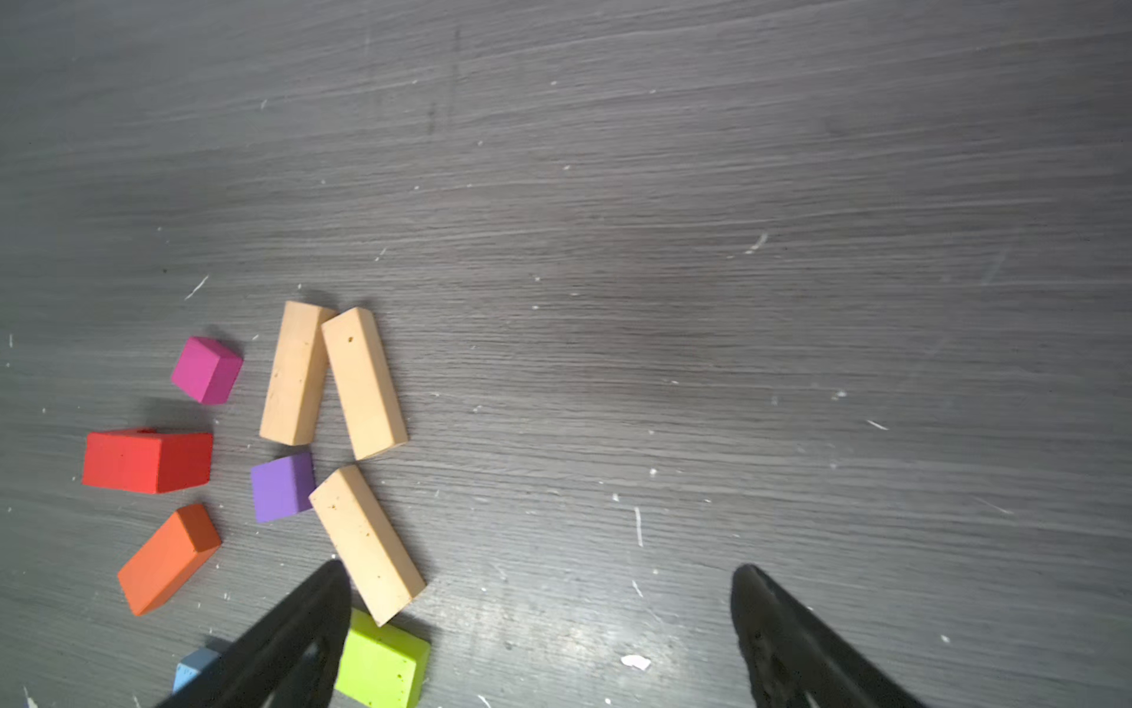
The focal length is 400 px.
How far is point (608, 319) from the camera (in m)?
0.198
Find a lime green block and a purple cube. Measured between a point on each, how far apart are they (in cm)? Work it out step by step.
Lime green block: at (383, 652), depth: about 19.9 cm
Purple cube: at (285, 478), depth: about 22.2 cm
Gap in the image plane: about 9.9 cm
Depth gap = 22.2 - 19.9 = 2.3 cm
Straight-line distance = sqrt(gap in the image plane^2 + depth gap^2) = sqrt(9.9^2 + 2.3^2) = 10.2 cm
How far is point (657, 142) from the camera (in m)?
0.200
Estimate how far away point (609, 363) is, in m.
0.196
